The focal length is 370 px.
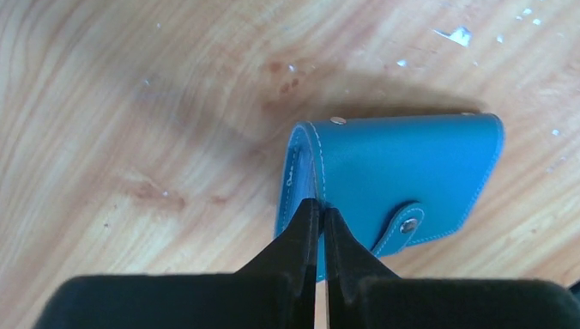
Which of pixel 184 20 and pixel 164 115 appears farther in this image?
pixel 164 115

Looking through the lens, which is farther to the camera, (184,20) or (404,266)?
(404,266)

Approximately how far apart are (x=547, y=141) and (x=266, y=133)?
6.15 inches

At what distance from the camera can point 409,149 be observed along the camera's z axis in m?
0.152

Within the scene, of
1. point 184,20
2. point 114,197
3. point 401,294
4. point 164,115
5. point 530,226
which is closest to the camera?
point 401,294

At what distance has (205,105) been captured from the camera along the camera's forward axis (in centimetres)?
17.3

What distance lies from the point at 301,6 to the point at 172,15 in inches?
2.04

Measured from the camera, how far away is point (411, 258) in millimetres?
234

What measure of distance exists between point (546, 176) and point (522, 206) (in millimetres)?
24

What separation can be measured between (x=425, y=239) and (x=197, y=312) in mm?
176

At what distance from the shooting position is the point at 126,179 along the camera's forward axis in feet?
0.626

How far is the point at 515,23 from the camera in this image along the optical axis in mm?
159

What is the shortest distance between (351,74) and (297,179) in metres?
0.054

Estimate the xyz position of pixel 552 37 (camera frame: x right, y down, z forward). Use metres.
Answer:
(0.125, -0.060, 0.163)

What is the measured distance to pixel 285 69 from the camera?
166 mm

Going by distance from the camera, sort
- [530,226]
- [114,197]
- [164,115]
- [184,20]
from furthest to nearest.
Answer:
[530,226] → [114,197] → [164,115] → [184,20]

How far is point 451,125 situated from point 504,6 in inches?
2.27

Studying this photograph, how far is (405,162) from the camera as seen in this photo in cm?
15.4

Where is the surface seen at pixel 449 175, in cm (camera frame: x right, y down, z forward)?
(7.5, 0.5, 16.8)

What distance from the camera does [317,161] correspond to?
138 millimetres

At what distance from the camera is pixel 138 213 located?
202 mm

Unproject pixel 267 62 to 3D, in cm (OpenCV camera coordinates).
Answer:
(-1.0, -4.5, 16.4)

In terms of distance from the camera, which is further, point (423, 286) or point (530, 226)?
point (530, 226)
